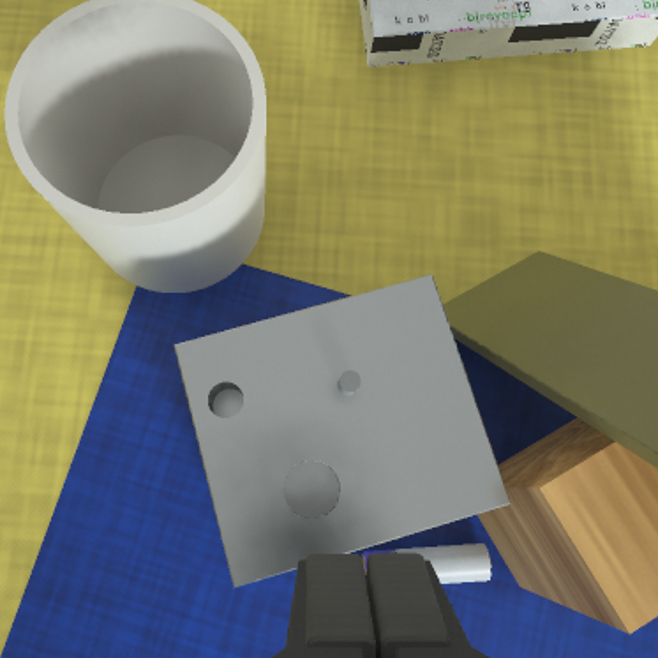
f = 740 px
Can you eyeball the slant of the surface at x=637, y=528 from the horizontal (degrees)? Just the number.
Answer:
0
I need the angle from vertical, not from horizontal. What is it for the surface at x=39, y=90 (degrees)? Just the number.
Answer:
2
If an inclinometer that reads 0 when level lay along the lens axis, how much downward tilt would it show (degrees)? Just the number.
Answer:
78
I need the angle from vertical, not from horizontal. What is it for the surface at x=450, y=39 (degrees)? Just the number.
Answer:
1
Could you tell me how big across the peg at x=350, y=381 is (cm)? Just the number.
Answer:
0.7
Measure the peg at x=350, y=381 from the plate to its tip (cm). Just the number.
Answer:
1.0
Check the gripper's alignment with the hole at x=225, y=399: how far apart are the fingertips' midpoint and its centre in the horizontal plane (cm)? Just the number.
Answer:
6.0
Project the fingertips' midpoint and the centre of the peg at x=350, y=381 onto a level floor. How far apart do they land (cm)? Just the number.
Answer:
5.4
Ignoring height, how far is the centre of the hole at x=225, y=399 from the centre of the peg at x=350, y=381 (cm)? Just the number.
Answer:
4.1
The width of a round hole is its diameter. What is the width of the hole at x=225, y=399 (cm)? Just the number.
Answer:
1.2
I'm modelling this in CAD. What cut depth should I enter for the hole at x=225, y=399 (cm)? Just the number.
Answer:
1.8
